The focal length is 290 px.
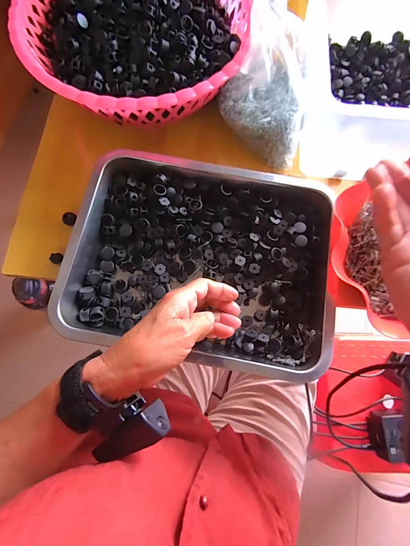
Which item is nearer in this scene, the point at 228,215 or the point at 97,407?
the point at 97,407

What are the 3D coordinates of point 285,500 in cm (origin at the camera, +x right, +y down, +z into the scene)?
(12.0, 33.9, 43.2)

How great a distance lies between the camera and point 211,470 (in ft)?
1.058

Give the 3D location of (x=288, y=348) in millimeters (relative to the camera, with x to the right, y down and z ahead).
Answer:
(97, 88, 339)

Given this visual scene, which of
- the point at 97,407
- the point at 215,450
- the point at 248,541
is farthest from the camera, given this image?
the point at 215,450

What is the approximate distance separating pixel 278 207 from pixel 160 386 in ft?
1.076

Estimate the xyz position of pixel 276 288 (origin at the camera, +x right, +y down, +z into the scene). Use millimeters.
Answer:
(89, 20, 358)

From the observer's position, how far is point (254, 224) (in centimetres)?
37.7

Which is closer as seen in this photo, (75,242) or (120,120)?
(75,242)

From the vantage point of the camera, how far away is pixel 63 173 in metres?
0.421

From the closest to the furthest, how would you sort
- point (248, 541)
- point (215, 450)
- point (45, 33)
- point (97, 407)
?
point (97, 407), point (248, 541), point (215, 450), point (45, 33)

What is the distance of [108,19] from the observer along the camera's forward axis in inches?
14.76

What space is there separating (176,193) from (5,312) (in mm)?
708

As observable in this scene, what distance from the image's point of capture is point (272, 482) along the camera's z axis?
434 mm

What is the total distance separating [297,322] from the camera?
1.136 ft

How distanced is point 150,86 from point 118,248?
0.200m

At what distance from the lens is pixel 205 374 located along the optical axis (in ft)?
1.689

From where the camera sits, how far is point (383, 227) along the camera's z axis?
0.749 feet

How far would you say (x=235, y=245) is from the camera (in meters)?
0.377

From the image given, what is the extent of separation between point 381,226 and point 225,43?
320 millimetres

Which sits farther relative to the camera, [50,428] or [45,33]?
[45,33]

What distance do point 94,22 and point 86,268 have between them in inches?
12.60

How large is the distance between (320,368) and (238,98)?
348 millimetres
